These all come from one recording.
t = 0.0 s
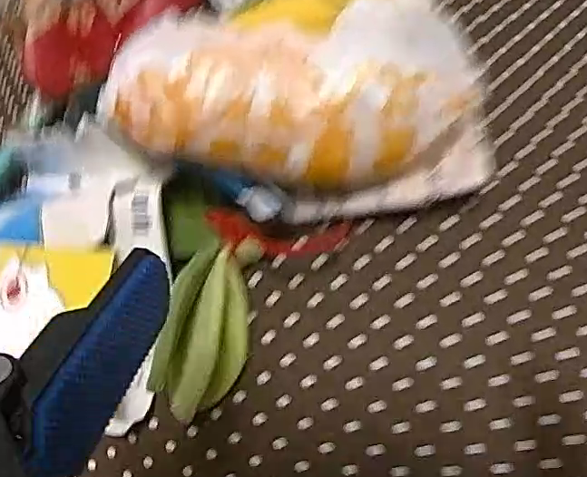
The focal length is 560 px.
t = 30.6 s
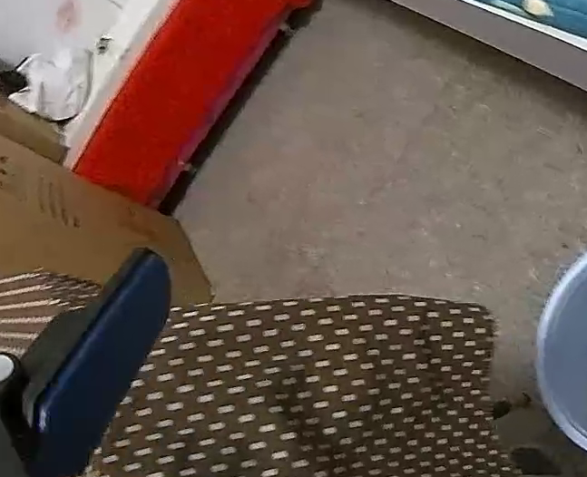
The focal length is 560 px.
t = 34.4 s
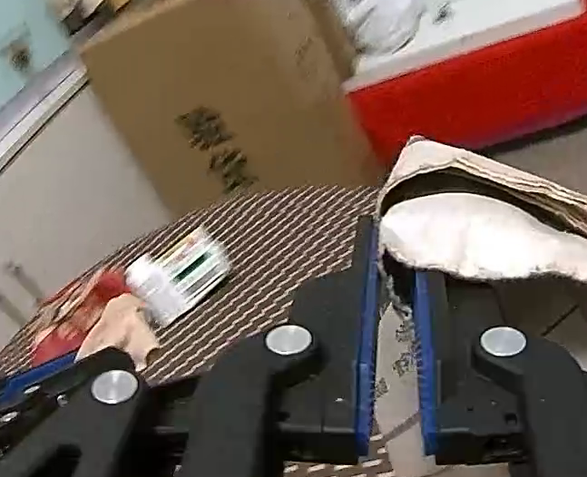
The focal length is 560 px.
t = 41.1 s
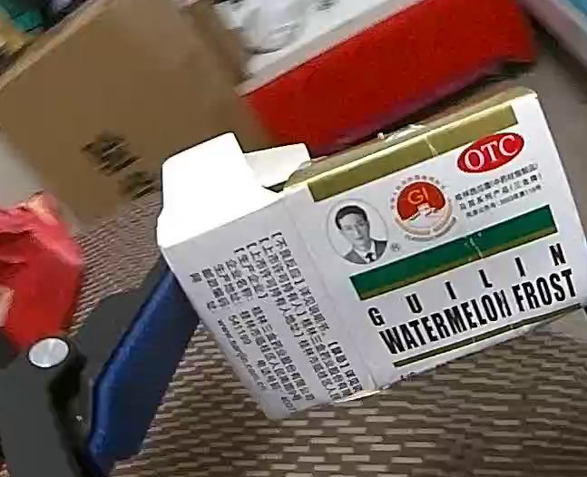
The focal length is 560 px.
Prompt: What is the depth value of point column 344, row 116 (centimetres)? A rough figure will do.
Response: 156

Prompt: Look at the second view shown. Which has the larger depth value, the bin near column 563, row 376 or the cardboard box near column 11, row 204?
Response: cardboard box

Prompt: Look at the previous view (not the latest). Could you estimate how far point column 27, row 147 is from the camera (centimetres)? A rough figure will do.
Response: 103

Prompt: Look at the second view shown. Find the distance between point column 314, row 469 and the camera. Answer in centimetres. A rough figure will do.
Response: 28

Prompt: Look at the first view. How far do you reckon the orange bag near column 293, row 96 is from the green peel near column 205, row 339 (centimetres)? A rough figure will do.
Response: 9

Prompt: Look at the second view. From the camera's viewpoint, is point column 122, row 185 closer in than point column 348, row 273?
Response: no

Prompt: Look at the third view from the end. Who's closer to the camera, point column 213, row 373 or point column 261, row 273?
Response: point column 213, row 373

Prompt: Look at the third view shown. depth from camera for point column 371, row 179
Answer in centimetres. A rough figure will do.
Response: 146

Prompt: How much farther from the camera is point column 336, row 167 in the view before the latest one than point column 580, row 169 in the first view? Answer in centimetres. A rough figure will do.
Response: 104

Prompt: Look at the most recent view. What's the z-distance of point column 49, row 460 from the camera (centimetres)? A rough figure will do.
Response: 7

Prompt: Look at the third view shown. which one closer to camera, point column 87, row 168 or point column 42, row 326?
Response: point column 42, row 326

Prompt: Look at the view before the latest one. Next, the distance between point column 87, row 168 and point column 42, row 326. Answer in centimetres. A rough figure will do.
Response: 75

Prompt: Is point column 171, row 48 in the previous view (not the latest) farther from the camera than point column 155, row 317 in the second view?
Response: yes

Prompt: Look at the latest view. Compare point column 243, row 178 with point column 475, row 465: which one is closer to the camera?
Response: point column 243, row 178

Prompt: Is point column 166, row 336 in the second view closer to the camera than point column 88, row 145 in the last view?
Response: yes

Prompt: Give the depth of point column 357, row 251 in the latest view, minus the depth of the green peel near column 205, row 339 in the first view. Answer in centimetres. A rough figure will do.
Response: -10

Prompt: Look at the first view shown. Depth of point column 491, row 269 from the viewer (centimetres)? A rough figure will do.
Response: 20

